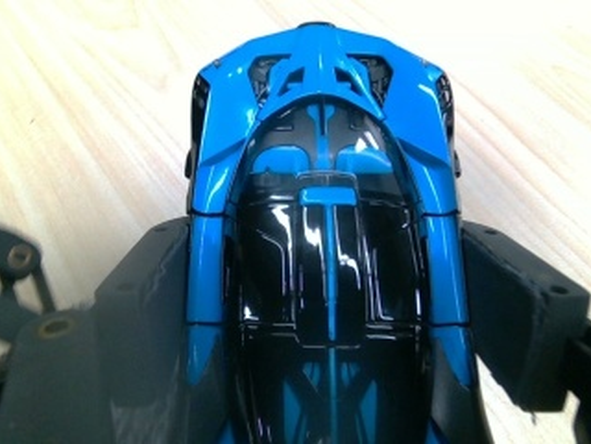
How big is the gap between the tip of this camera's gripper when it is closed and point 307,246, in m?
0.031

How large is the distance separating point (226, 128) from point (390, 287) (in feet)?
0.160

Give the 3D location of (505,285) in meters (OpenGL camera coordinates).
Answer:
(0.038, -0.011, -0.073)

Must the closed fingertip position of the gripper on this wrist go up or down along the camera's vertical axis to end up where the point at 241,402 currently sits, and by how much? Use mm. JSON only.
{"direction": "down", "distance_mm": 30}

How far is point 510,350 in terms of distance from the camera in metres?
0.072

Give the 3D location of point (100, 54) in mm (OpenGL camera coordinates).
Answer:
(-115, 99, -232)

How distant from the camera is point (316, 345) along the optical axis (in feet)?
0.263

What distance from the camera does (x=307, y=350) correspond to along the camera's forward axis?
0.264ft

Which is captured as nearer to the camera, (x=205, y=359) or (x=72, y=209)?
(x=205, y=359)

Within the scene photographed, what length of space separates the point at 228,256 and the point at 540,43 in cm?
24.0

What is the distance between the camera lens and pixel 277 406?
8.0cm

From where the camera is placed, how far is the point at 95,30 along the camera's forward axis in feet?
0.784

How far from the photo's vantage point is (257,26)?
23.8 cm

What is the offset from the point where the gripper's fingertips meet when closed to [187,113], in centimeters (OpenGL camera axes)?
(-6.4, 6.5, -10.4)

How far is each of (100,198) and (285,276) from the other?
0.500 ft

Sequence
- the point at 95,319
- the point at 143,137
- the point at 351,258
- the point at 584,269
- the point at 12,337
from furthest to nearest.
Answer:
the point at 143,137 > the point at 584,269 > the point at 12,337 > the point at 351,258 > the point at 95,319

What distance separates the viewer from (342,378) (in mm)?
79

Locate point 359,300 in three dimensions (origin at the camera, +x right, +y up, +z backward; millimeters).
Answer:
(13, -16, -81)

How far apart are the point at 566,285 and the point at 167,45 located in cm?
23.6

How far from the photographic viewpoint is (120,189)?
0.656 ft

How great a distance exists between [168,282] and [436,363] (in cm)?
5.3

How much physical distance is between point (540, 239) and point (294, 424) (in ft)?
0.530

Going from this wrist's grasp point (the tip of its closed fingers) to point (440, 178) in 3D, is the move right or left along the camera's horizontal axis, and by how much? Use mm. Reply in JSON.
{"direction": "right", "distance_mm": 25}

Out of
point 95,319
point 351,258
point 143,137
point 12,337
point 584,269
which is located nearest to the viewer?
point 95,319

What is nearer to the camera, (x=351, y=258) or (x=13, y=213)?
(x=351, y=258)

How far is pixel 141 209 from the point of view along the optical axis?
0.196 m

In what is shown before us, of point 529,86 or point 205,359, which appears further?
point 529,86
